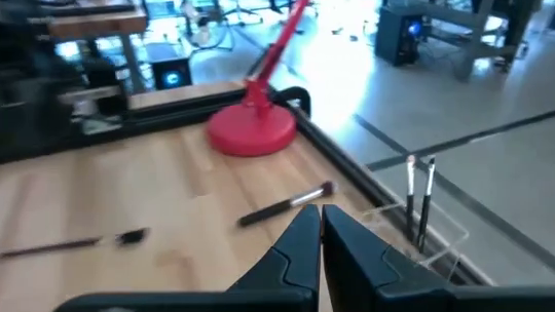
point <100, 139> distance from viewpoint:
56.2 cm.
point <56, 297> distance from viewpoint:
32.8 cm.
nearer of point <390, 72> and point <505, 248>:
Point <505, 248>.
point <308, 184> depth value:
46.2 cm.
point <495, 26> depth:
311.8 cm.
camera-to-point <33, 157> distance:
53.5 cm.
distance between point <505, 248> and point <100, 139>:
158.8 cm.
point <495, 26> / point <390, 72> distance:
112.2 cm.
